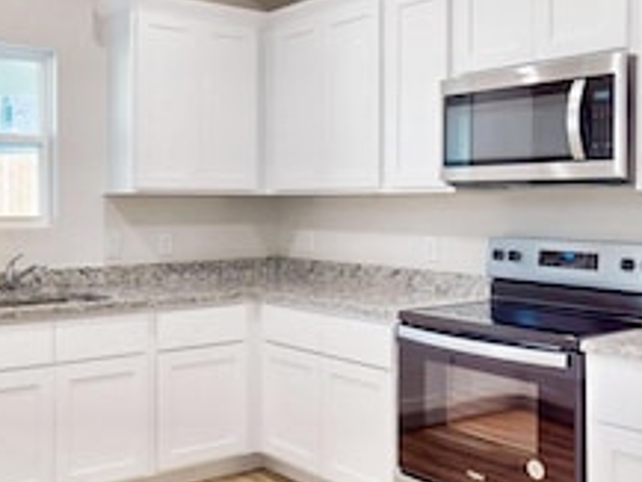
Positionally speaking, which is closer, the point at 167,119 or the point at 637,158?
the point at 637,158

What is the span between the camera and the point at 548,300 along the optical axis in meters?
3.39

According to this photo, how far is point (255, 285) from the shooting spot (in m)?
4.35

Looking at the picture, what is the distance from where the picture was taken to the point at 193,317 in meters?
3.77

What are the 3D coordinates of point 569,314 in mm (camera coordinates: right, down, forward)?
(882, 261, 3127)

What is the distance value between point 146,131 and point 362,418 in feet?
5.45

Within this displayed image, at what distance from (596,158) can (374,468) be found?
58.5 inches

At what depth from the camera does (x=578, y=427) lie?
264 cm

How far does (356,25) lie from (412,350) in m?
1.53

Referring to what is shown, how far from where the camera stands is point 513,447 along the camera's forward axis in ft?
9.30

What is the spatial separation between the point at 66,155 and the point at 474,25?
200 centimetres

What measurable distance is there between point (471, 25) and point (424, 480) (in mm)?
1730

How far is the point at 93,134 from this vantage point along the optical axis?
402 centimetres

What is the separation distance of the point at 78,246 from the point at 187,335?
0.75 meters

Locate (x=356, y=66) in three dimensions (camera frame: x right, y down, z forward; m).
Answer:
(0.15, -0.80, 3.78)

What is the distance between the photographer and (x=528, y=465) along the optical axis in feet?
9.12

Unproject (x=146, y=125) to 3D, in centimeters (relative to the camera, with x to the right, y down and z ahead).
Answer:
(-85, -56, 391)

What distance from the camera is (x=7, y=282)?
372 centimetres

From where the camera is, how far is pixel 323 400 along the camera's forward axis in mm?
3629

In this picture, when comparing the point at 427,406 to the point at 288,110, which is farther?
the point at 288,110

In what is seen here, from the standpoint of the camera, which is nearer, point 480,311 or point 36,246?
point 480,311
